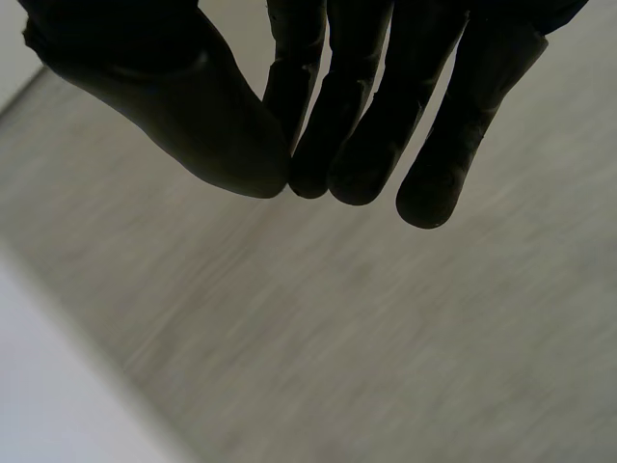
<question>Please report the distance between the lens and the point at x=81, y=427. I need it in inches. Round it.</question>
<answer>About 18 inches.</answer>
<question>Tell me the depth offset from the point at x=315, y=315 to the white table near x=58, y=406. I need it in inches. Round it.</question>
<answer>About -5 inches.</answer>
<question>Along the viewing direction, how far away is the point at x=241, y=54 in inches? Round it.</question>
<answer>About 28 inches.</answer>
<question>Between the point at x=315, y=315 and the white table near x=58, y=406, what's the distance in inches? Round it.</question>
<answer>About 14 inches.</answer>
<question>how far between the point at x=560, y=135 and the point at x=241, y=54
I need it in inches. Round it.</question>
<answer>About 22 inches.</answer>
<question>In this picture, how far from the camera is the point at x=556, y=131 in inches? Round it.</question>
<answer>About 23 inches.</answer>
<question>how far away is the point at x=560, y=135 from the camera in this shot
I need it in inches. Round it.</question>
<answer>About 23 inches.</answer>
